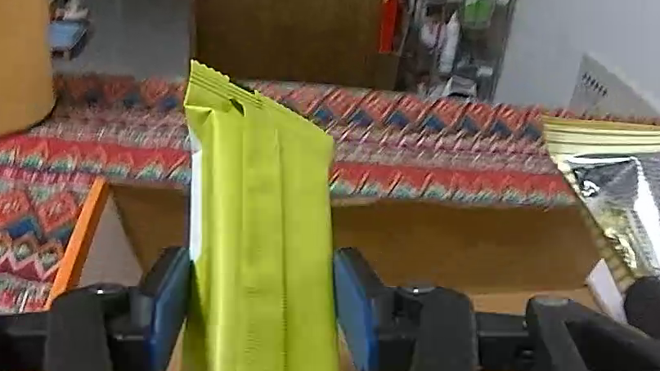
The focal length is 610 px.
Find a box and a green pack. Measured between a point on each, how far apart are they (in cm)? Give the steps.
Box: pixel (438, 230), depth ≈ 33.2 cm
Green pack: pixel (260, 270), depth ≈ 14.1 cm
Offset in the image plane ≈ 10.3 cm
Depth offset = 33.2 − 14.1 = 19.1 cm
Straight-line distance = √(offset in the image plane² + depth offset²) = √(10.3² + 19.1²) = 21.7 cm
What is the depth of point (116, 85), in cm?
59.6
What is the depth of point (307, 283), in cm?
14.4
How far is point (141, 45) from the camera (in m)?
2.921
